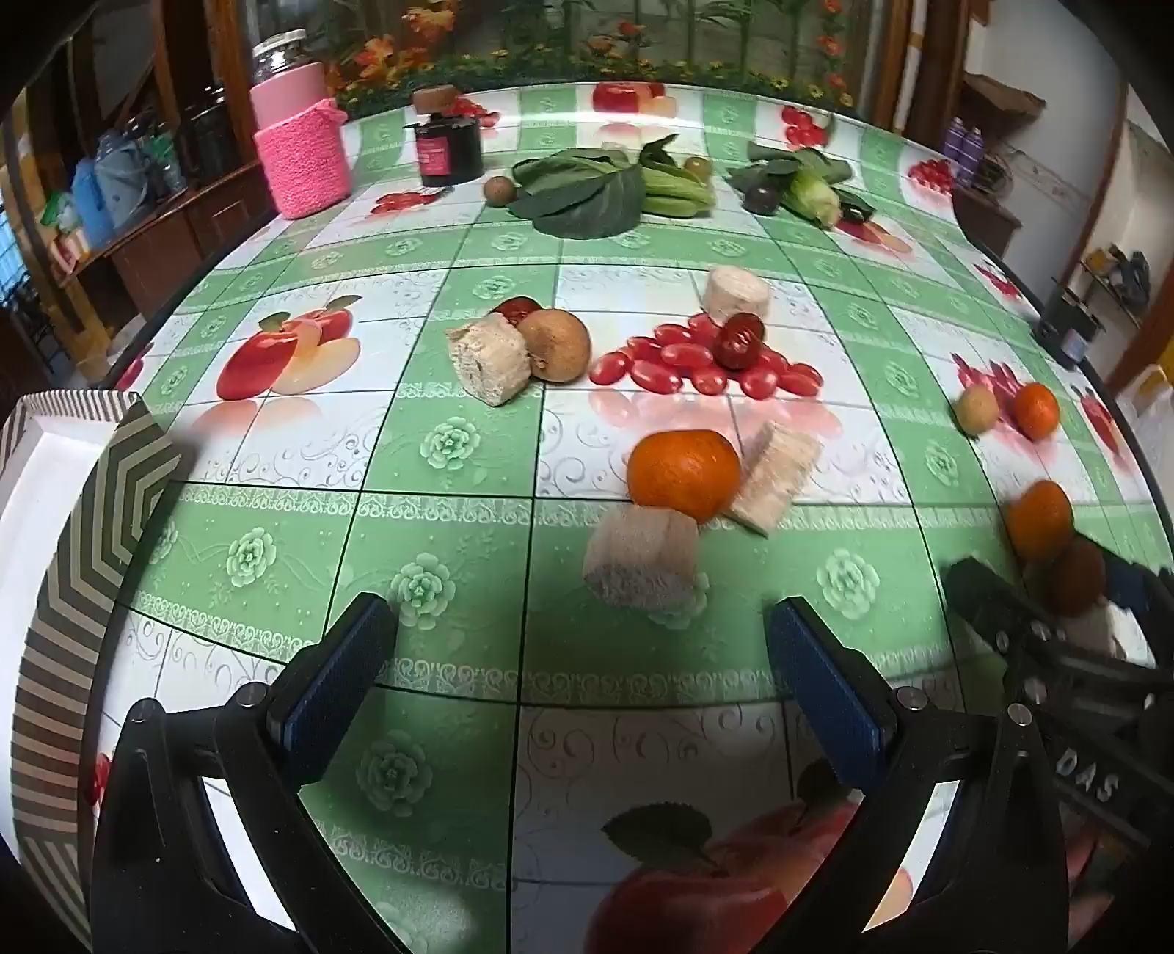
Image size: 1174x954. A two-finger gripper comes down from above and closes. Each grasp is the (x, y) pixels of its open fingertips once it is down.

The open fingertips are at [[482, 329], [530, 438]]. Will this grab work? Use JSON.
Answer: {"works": true}

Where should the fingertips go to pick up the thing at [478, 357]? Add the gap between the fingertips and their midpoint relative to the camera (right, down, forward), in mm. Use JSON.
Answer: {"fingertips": [[435, 381], [607, 360]], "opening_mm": 63, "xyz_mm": [-22, -40, 158]}

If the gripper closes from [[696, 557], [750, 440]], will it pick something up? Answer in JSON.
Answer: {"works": false, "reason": "finger_hits_object"}

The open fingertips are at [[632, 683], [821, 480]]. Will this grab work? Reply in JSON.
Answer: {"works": false, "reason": "slips"}

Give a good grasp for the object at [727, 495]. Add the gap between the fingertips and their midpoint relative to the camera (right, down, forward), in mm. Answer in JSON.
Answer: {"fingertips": [[626, 443], [747, 577]], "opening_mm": 54, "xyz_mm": [29, 7, 126]}

